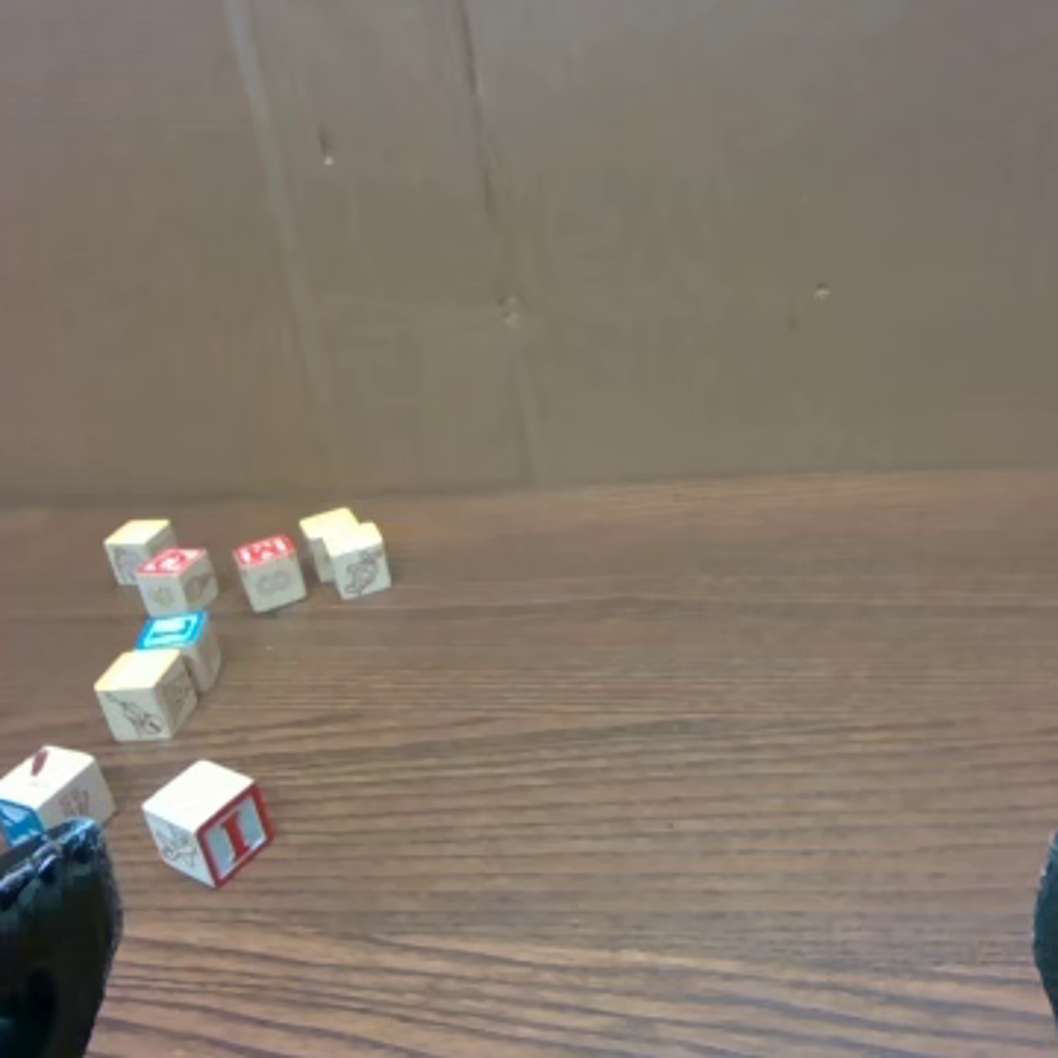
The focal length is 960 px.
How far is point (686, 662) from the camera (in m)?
0.446
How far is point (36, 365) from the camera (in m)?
0.697
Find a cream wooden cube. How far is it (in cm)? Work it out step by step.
Location: (145, 695)
Opposite edges: (133, 654), (161, 737)
Size in pixels = sqrt((161 - 133)^2 + (737 - 654)^2) = 88 px
Real size: about 4.1 cm
Distance = focal length * real size / size in pixels = 960 * 4.1 / 88 = 44.7 cm
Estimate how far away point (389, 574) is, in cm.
56.6
